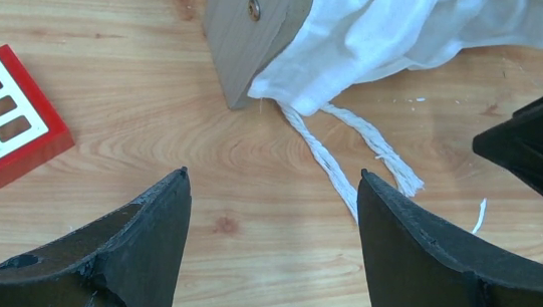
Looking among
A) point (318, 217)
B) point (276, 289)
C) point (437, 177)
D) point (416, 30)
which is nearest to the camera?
point (416, 30)

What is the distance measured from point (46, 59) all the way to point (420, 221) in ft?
0.885

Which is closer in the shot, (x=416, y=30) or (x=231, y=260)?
(x=416, y=30)

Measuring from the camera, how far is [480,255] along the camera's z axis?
8.1 cm

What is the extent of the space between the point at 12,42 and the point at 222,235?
0.612 ft

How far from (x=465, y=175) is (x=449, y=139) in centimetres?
3.2

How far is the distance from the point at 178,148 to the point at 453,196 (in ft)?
0.722

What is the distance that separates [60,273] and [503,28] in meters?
0.337

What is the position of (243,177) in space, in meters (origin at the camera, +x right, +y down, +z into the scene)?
(-0.019, 0.016, 0.302)

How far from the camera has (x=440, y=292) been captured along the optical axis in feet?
0.252

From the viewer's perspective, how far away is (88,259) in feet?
0.251

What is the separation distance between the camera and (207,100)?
0.309m

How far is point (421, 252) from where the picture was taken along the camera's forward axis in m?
0.085

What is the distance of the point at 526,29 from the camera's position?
0.320 meters

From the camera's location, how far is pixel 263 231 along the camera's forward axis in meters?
0.297

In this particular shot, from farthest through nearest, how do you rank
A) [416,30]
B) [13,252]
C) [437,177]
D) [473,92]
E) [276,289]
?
[473,92]
[437,177]
[276,289]
[13,252]
[416,30]

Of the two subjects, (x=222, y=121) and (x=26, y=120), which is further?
(x=222, y=121)

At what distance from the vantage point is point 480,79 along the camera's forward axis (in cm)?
39.3

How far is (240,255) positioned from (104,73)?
6.00 inches

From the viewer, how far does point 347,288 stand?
0.995ft

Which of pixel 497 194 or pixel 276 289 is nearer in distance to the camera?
pixel 276 289

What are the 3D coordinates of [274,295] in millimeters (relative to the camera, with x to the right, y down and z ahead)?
(2, 92, 288)

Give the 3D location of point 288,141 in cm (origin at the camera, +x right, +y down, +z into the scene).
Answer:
(1.3, -0.9, 31.9)
